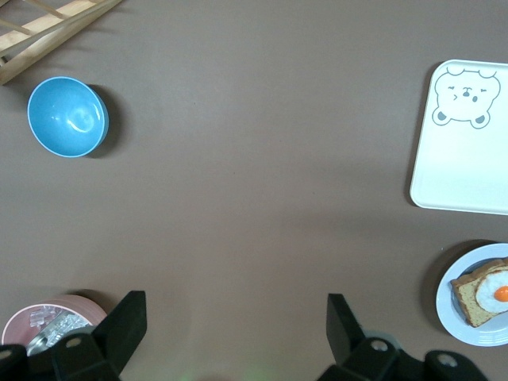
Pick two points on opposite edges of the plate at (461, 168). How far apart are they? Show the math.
Real span ≈ 27.0 cm
Opposite edges: (458, 210), (470, 61)
Span in pixels = sqrt((470 - 458)^2 + (210 - 61)^2) = 149 px
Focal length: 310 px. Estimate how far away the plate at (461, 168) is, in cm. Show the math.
Distance from the camera = focal length * real span / span in pixels = 310 * 27.0 / 149 = 56.2 cm
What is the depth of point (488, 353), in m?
0.653
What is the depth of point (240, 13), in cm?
53.3
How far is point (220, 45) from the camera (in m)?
0.544
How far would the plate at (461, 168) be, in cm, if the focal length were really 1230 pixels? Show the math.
Distance from the camera = focal length * real span / span in pixels = 1230 * 27.0 / 149 = 222.9 cm
